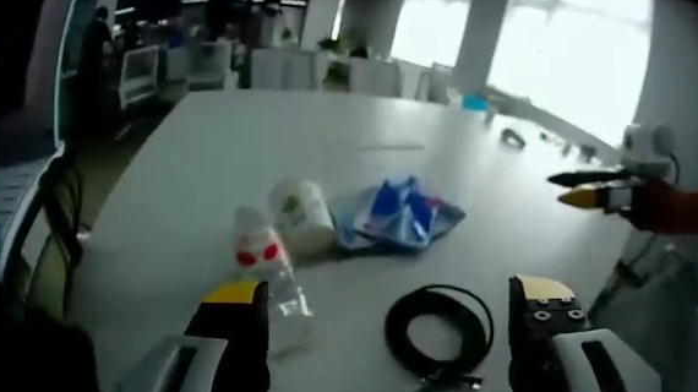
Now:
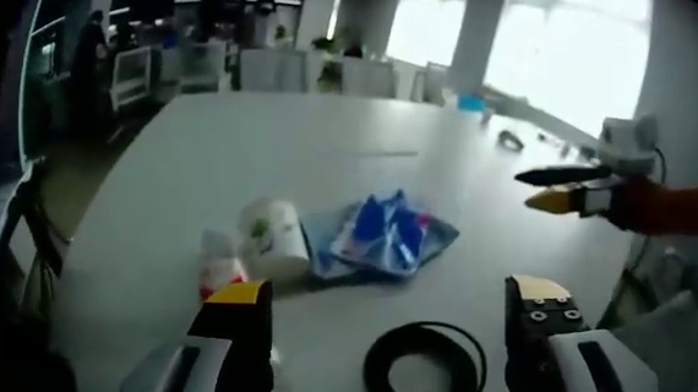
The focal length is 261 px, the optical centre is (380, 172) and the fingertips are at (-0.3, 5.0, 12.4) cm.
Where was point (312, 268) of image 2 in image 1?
[339, 240]
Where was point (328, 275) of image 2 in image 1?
[352, 245]
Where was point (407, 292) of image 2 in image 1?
[420, 262]
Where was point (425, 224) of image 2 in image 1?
[435, 206]
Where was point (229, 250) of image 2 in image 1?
[262, 224]
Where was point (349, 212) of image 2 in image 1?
[367, 194]
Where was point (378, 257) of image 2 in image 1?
[395, 231]
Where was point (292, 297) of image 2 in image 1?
[320, 264]
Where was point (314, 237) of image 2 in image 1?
[337, 213]
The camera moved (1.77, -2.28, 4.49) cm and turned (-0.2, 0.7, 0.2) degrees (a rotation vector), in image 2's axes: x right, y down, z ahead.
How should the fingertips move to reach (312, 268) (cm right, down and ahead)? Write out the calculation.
Same point in image 1: (339, 240)
Lens distortion: too large to triangulate
Estimated depth: about 25.9 cm
Right of the camera: about -7.3 cm
Down from the camera: about 10.4 cm
Offset = (right, down, depth) - fingertips = (-7.3, 10.4, 25.9) - (-0.3, 5.0, 12.4) = (-7.0, 5.4, 13.5) cm
Between the fingers? no
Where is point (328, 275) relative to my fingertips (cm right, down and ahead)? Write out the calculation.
Same point in image 1: (352, 245)
Lens distortion: too large to triangulate
Estimated depth: about 26.6 cm
Right of the camera: about -5.7 cm
Down from the camera: about 11.3 cm
Offset = (right, down, depth) - fingertips = (-5.7, 11.3, 26.6) - (-0.3, 5.0, 12.4) = (-5.4, 6.3, 14.2) cm
Between the fingers? no
